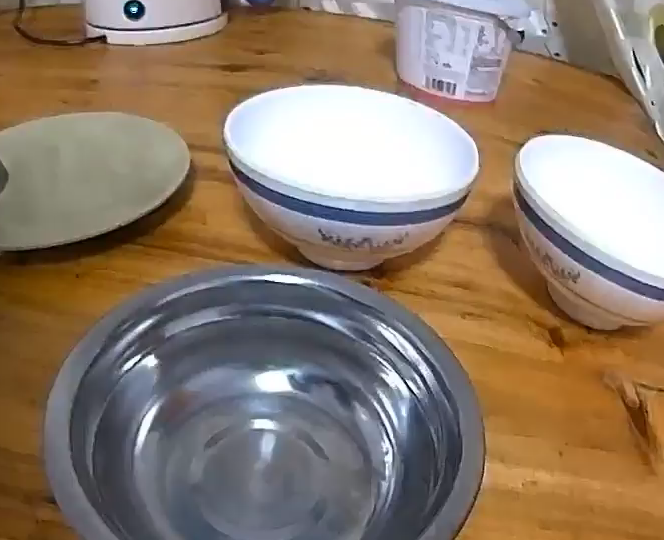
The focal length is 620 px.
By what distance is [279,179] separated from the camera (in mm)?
231

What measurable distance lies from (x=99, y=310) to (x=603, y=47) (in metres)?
0.676

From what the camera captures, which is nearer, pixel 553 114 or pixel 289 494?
pixel 289 494

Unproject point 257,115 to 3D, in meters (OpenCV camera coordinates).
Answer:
(-0.032, -0.073, 0.282)

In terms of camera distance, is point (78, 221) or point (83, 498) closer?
point (83, 498)

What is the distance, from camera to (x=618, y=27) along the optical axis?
56.0cm

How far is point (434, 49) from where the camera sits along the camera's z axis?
45.3 centimetres

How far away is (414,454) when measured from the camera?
7.47 inches

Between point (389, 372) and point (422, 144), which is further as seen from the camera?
point (422, 144)

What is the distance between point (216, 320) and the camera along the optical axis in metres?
0.213

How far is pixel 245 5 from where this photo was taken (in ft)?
2.197

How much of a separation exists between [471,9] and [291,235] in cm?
27.0

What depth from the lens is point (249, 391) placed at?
0.699 feet

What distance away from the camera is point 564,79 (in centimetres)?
59.5

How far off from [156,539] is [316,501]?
0.055 m

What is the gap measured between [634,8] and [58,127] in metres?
0.590

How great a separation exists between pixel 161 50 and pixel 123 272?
332 millimetres

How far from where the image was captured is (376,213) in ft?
0.759

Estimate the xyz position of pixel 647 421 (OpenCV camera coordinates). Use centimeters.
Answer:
(14.3, 5.7, 24.0)

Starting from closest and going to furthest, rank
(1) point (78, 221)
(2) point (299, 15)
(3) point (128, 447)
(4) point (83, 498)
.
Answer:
(4) point (83, 498) → (3) point (128, 447) → (1) point (78, 221) → (2) point (299, 15)

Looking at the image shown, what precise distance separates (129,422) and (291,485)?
57 millimetres

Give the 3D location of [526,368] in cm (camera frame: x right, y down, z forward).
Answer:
(8.5, 3.8, 25.3)

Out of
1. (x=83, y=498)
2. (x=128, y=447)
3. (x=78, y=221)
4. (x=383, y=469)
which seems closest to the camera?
(x=83, y=498)
